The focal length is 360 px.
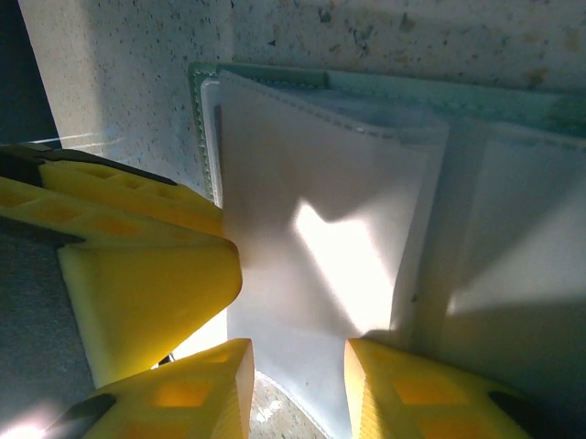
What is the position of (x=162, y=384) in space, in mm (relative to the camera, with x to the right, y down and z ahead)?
(-25, 31, 69)

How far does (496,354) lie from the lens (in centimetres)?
6.5

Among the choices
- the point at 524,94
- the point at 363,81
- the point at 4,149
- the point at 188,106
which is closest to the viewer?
the point at 524,94

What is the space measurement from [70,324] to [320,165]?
0.059 metres

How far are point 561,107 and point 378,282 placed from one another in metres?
0.045

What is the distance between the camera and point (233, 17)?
0.102 m

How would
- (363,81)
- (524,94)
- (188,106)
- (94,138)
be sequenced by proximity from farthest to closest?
(94,138) → (188,106) → (363,81) → (524,94)

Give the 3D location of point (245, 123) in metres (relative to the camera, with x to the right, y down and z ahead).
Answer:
(-0.013, -0.027, 0.097)

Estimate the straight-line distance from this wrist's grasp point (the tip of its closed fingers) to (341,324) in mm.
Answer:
14

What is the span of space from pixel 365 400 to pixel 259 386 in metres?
0.118

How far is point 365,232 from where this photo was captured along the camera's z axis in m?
0.076

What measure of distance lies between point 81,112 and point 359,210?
345 mm

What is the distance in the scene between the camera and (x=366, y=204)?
0.074 m

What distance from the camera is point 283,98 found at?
0.083 m

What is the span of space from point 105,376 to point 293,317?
5.2cm

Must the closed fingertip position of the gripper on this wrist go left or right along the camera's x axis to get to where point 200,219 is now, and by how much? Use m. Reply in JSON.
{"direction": "left", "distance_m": 0.029}

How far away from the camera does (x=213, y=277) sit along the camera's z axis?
0.086m

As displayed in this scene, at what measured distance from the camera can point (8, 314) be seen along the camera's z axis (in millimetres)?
66

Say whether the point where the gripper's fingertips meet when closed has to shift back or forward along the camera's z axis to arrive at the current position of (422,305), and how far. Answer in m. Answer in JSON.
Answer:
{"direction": "back", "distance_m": 0.020}

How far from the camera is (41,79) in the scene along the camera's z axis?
0.482 meters

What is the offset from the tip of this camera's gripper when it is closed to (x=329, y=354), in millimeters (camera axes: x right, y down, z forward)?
(9, 3, 9)

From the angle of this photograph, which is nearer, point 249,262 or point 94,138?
point 249,262

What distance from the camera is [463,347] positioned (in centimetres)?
6.9

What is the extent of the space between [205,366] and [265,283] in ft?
0.135

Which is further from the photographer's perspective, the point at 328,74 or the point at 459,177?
the point at 328,74

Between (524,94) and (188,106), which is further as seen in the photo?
(188,106)

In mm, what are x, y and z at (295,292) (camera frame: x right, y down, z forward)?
(0, 20, 103)
